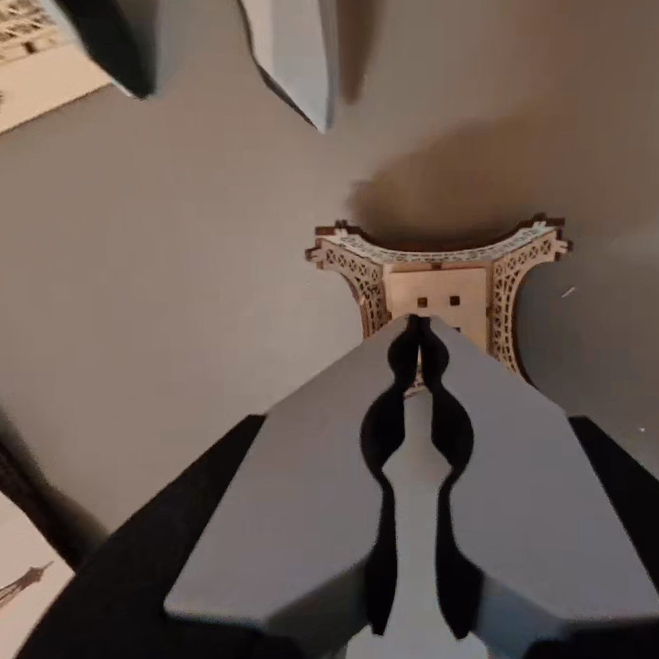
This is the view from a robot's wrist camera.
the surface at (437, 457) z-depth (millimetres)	209
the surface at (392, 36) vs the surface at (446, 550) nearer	surface at (446, 550)
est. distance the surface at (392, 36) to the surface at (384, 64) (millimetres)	8
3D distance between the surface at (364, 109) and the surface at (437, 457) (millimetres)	132
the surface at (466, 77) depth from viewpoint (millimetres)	163
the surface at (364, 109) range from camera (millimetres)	172
